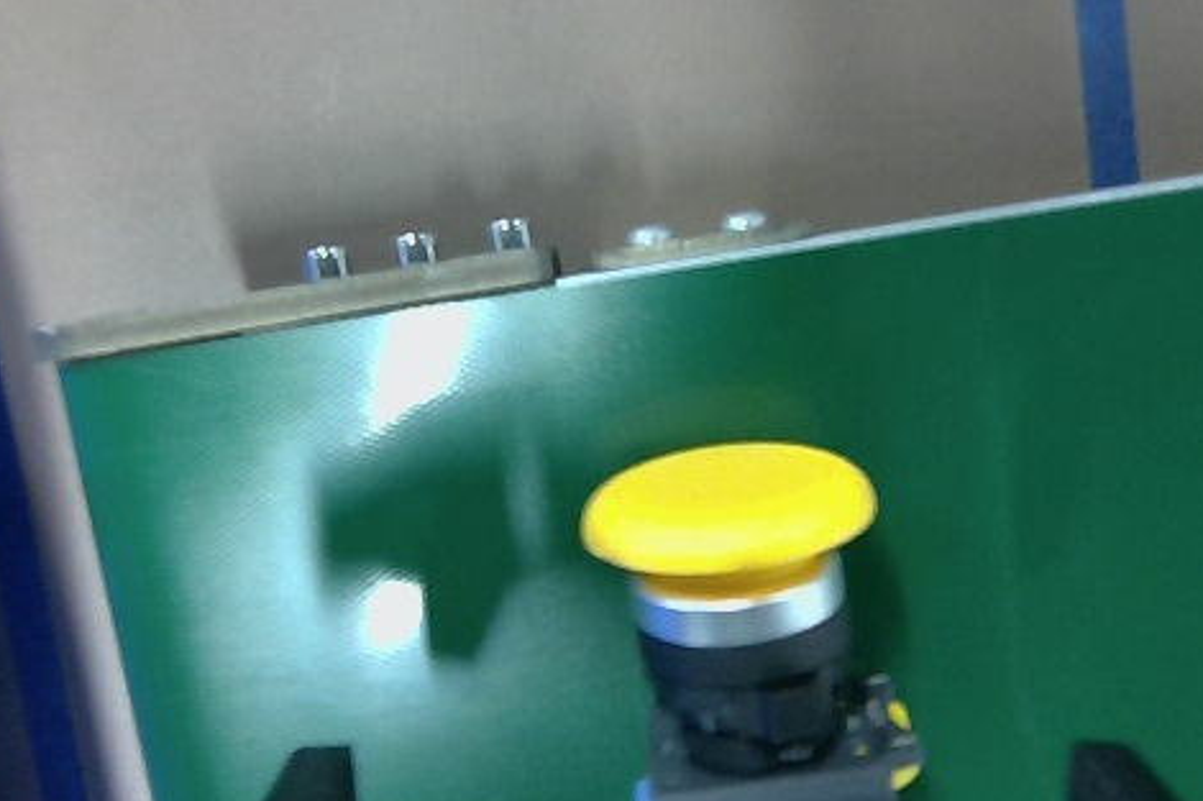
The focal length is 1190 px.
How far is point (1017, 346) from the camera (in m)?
0.178
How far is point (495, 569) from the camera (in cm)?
18.2
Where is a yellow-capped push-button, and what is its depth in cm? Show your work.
Pixel: (753, 513)
Edges: (585, 540), (873, 495)
Apparent span = sqrt((873 - 585)^2 + (540 - 495)^2) = 291 px
Real span: about 4.3 cm
Distance = focal length * real span / apparent span = 1190 * 4.3 / 291 = 17.6 cm
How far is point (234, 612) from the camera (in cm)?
18.3
